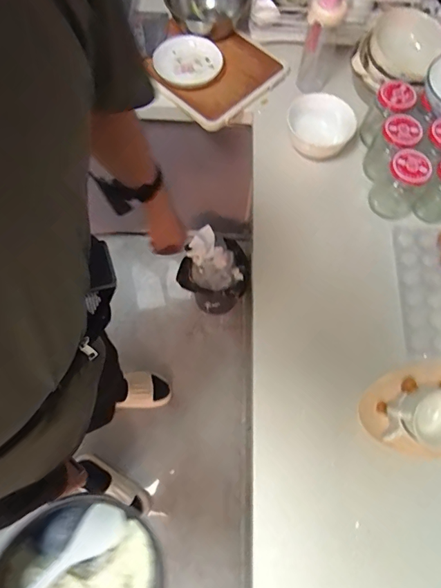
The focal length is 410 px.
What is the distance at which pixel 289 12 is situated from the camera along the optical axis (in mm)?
1036

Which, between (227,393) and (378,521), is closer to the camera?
(378,521)

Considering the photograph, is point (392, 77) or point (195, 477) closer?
point (392, 77)

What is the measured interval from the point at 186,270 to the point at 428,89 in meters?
0.861

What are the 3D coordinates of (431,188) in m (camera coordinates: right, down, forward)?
(0.475, -0.237, 0.924)

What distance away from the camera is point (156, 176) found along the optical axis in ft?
2.209

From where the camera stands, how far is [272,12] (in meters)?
1.045

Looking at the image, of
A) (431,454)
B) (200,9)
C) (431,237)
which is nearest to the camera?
(431,454)

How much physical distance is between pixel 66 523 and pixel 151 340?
105.0cm

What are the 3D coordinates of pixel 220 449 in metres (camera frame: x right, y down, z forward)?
(0.001, 0.542, 1.435)

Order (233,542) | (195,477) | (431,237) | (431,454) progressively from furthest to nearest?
(195,477)
(233,542)
(431,237)
(431,454)

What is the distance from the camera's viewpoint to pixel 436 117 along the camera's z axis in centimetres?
85.0

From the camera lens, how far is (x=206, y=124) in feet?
3.320

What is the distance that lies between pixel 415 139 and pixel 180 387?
1125 mm

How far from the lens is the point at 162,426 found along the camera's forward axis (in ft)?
4.997

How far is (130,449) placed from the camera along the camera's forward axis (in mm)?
1495

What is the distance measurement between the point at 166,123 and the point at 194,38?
0.742ft

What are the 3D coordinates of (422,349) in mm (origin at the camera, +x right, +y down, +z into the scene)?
(396, 109, 805)

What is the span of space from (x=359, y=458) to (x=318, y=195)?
0.573 m

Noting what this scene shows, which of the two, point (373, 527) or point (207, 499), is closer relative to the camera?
point (373, 527)

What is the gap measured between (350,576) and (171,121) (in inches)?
40.62

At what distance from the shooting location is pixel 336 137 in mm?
958

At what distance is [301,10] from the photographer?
102.6 centimetres
